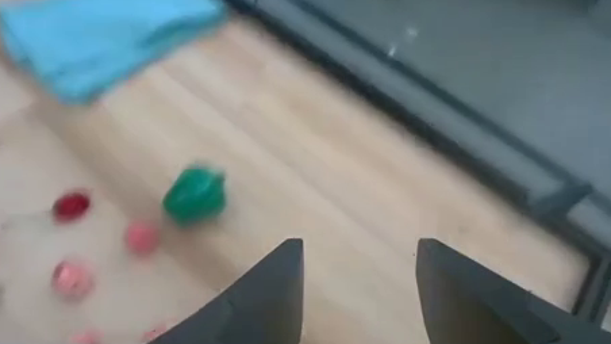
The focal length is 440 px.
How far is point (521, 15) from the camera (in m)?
2.249
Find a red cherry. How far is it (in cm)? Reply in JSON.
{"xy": [72, 206], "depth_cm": 38.2}
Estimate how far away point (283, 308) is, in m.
0.074
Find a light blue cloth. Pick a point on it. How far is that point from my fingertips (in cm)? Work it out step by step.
Where the fingertips would meet: at (368, 251), depth ≈ 10.9 cm
Light blue cloth: at (83, 37), depth ≈ 48.9 cm
Forward = object depth − fingertip depth = 48.9 − 10.9 = 38.0 cm
Right of the fingertips ≈ -28.4 cm
Down from the fingertips ≈ -17.5 cm
Straight-line distance = √(forward² + right² + down²) = √(38.0² + (-28.4)² + (-17.5)²) = 50.6 cm
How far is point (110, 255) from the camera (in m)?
0.375
